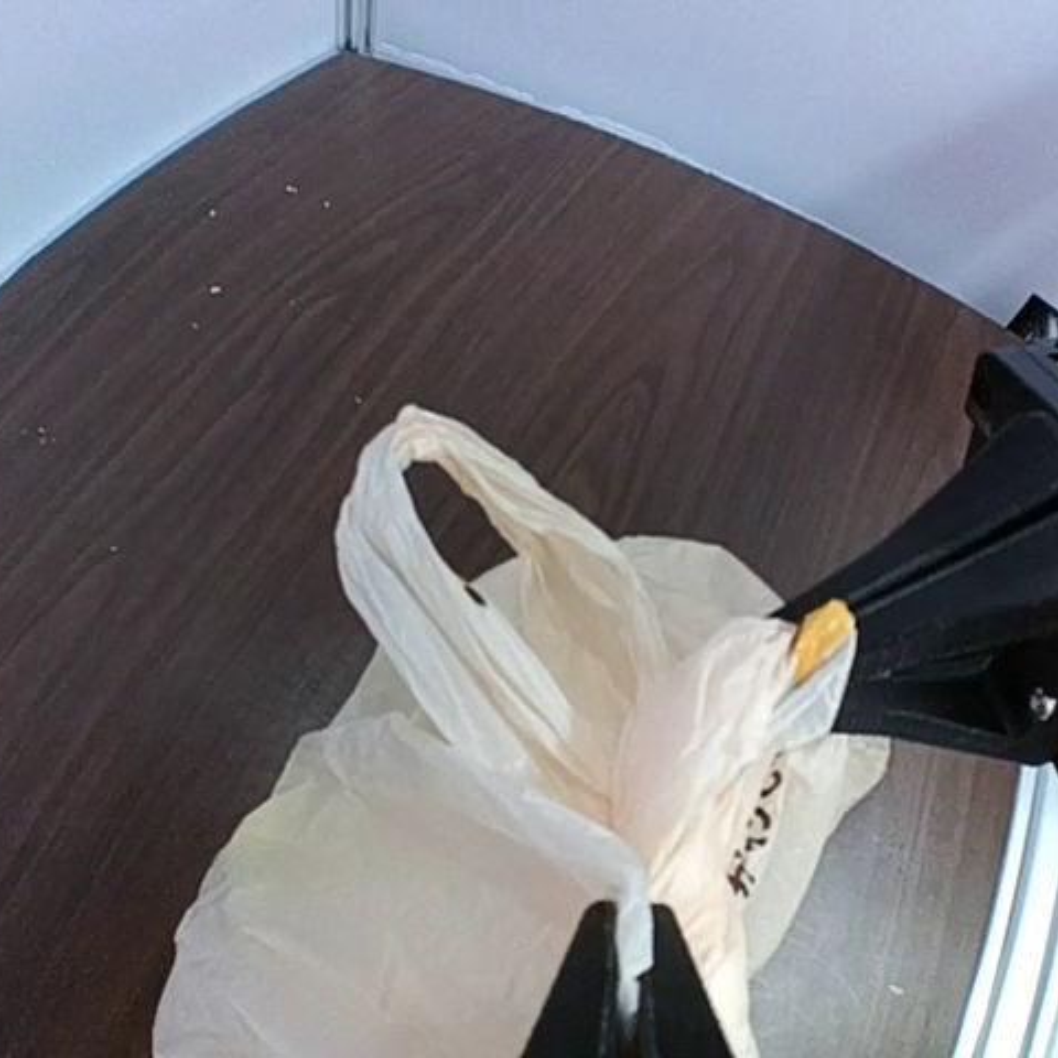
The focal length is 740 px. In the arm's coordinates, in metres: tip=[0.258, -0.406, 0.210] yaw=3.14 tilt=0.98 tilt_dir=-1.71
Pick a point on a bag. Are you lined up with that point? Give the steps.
Bag: pixel (536, 728)
Spot straight below the gripper: (528, 944)
Error right in the picture ≈ -0.012 m
Error up in the picture ≈ 0.038 m
Picture right, in the arm's axes = (cos(yaw), sin(yaw)) = (cos(3.14), sin(3.14)) = (-1.000, 0.002)
Picture up, in the arm's axes = (-sin(yaw), cos(yaw)) = (-0.002, -1.000)
Move = error right · picture right + error up · picture up = -0.012 · (-1.000, 0.002) + 0.038 · (-0.002, -1.000) = (0.012, -0.038) m
New position = tip + move = (0.258, -0.406) + (0.012, -0.038) = (0.270, -0.444) m
Length of the move = √(0.012² + (-0.038)²) = 0.040 m
Lined up (within 0.02 m)? 0.040 ≥ 0.02, so no
